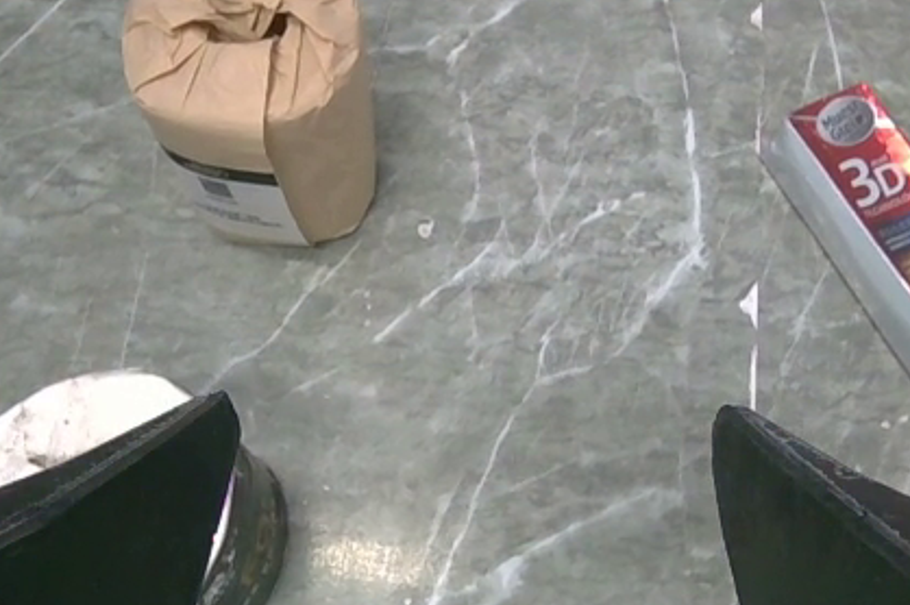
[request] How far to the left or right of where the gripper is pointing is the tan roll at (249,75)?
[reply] It's 10.0 cm left.
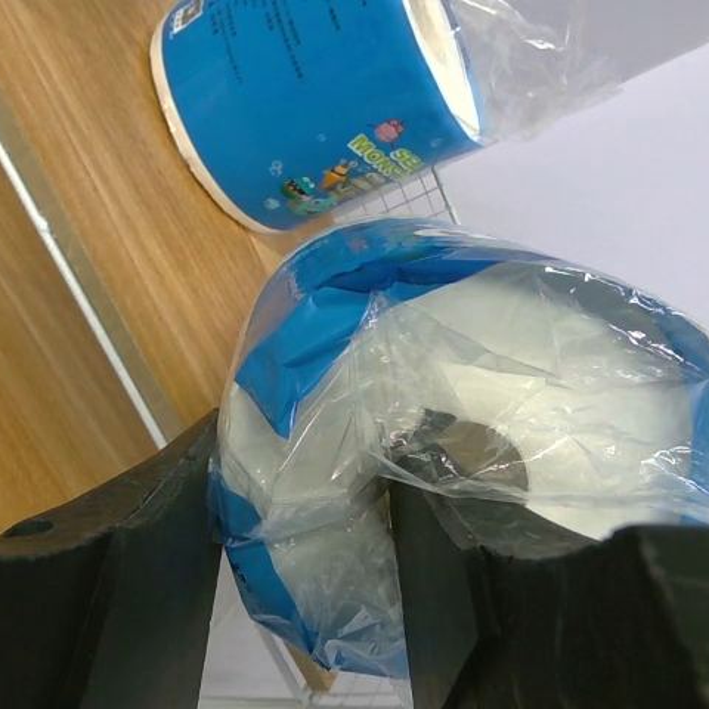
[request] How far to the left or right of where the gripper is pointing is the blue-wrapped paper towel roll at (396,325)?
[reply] It's 1.8 cm right.
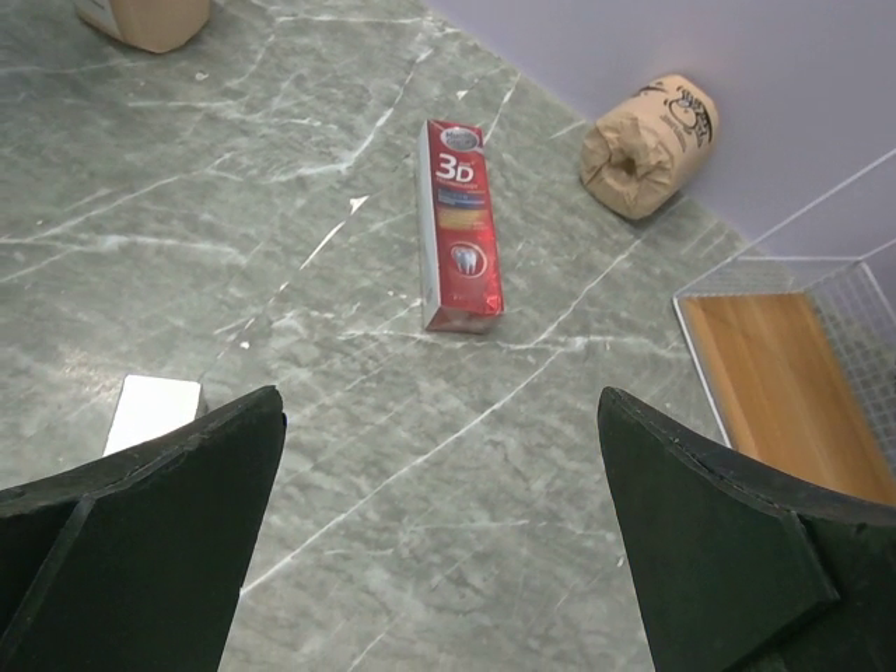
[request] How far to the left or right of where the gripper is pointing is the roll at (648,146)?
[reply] It's 17.8 cm right.
